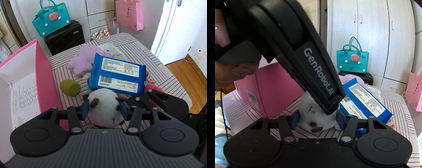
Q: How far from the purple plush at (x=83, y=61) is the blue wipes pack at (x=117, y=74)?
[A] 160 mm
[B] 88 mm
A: B
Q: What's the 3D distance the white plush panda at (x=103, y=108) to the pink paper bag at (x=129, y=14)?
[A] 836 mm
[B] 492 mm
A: A
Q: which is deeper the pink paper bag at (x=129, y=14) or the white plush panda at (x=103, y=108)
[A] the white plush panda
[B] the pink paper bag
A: B
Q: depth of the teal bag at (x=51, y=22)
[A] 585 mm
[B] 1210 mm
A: A
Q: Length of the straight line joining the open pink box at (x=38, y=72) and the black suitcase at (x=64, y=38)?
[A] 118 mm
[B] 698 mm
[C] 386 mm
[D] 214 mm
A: B
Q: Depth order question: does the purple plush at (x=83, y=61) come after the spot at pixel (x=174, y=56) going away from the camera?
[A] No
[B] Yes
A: A
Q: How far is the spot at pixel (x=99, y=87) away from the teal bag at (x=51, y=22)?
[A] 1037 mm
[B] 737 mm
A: B
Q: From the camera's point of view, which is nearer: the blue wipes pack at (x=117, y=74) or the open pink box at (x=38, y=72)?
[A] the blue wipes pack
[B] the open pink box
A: B
